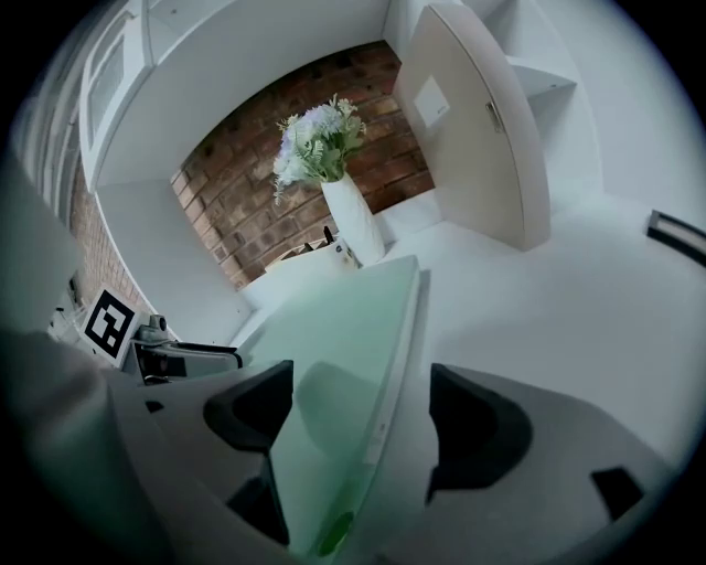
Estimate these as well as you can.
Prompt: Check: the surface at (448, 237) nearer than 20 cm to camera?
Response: No.

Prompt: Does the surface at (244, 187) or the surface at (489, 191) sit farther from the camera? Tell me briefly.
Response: The surface at (244, 187), it's more distant.

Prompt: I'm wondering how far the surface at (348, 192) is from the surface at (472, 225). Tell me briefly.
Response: 23.5 cm or so.

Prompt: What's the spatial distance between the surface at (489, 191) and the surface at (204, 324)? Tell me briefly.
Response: Straight line: 60.9 cm.

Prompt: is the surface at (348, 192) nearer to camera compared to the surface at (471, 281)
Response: No.

